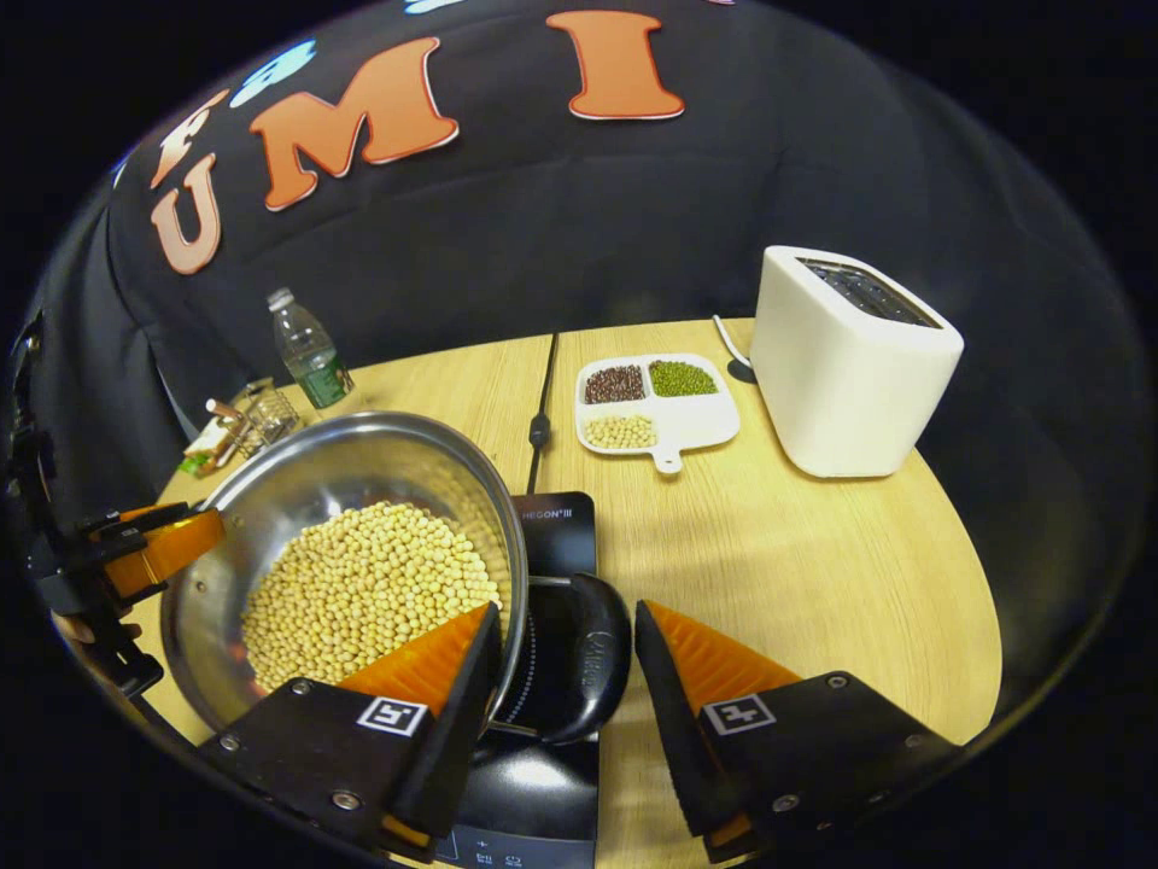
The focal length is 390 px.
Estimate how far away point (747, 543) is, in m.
0.270
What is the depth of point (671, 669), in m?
0.094
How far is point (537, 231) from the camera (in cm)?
51.8
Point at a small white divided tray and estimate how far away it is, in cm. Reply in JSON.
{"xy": [695, 420], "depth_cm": 37.5}
